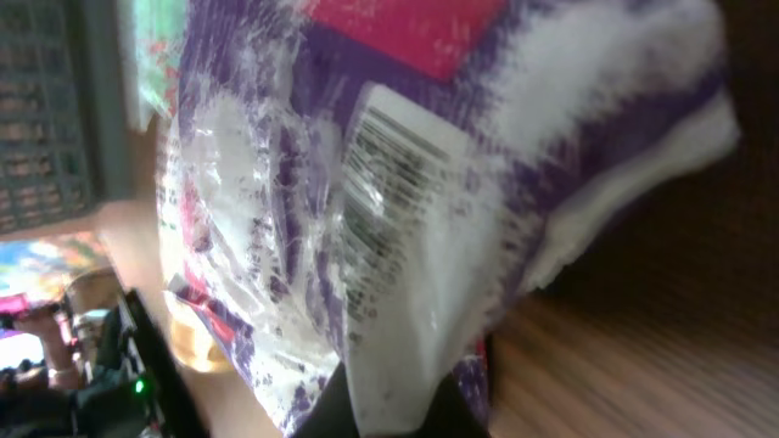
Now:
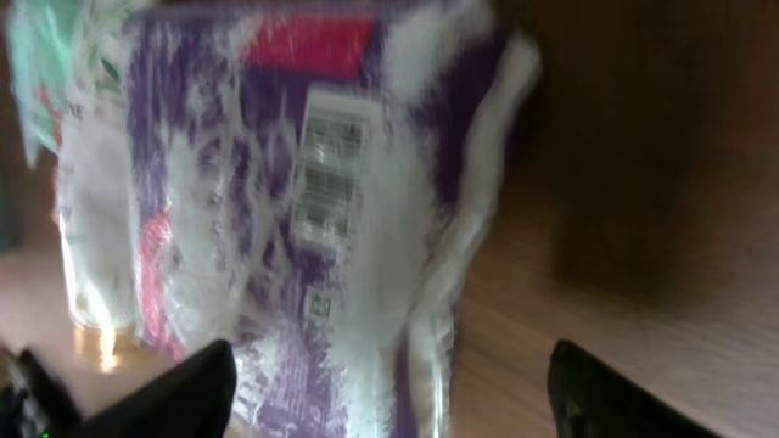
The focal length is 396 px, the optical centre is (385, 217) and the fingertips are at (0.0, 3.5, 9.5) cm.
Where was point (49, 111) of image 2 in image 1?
[166, 68]
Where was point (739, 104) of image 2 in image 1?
out of view
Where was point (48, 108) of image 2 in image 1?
[165, 65]
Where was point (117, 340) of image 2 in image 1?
[212, 347]
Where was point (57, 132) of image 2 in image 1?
[173, 95]
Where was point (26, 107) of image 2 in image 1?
[142, 63]
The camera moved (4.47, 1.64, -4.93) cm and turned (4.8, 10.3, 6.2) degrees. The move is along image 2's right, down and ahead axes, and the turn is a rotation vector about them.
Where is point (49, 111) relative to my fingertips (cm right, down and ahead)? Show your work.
In image 1: (166, 68)
Lens distortion: small
Corrected for the turn = (166, 68) rotated by (-4.8, -10.3, -6.2) degrees = (54, 119)
Parallax in y = 119 - 111 = 8 px, too small to triangulate
Estimated depth ~ 21.4 cm
Right of the camera ~ -18.4 cm
Down from the camera ~ -5.8 cm
Offset = (right, down, depth) - fingertips = (-18.4, -5.8, 21.4) - (0.0, 3.5, 9.5) = (-18.4, -9.3, 11.9) cm
Between the fingers? no
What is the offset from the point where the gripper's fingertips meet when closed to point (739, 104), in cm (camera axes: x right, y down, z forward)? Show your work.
In image 1: out of view, so can't triangulate
Estimated depth ~ 8.5 cm
Right of the camera = (x - centre x) * depth / focal length = (739 - 385) * 8.5 / 396 = 7.6 cm
Down from the camera = (y - centre y) * depth / focal length = (104 - 217) * 8.5 / 396 = -2.4 cm
Offset = (right, down, depth) - fingertips = (7.6, -2.4, 8.5) - (0.0, 3.5, 9.5) = (7.6, -5.9, -1.0) cm
Between the fingers? no
